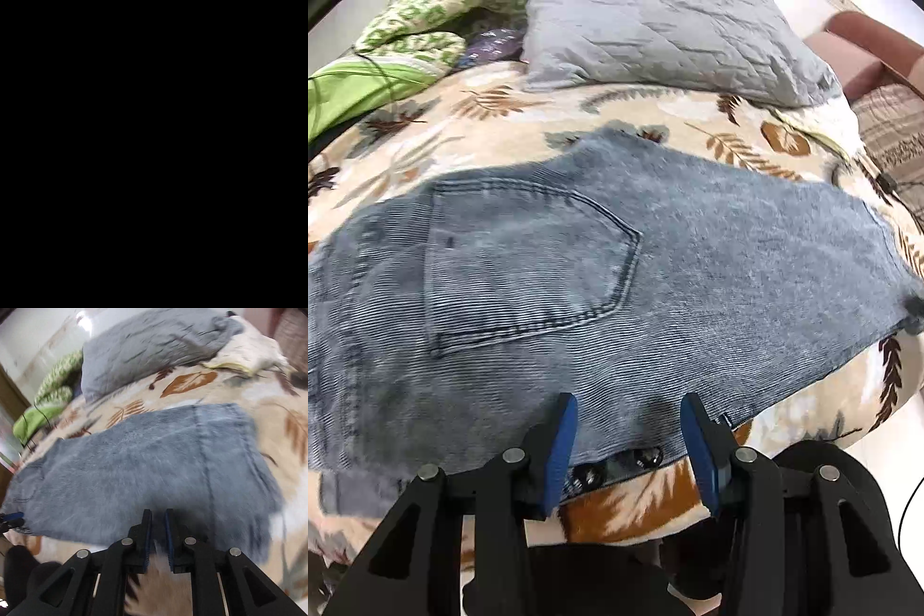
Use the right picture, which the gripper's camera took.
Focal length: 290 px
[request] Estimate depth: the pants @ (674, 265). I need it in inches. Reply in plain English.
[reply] The range from the camera to the pants @ (674, 265) is 7.0 in.
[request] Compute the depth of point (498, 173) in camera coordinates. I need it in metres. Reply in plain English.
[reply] The estimated depth of point (498, 173) from the camera is 0.163 m.
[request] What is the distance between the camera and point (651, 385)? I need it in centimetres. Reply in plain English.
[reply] Point (651, 385) is at a depth of 13.6 cm.
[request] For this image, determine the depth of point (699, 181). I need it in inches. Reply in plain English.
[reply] Seen from the camera, point (699, 181) lies at a depth of 8.7 in.
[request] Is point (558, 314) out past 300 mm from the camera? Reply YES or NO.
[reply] NO.
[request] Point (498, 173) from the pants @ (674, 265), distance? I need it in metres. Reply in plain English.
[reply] distance from point (498, 173) to the pants @ (674, 265) is roughly 0.129 m
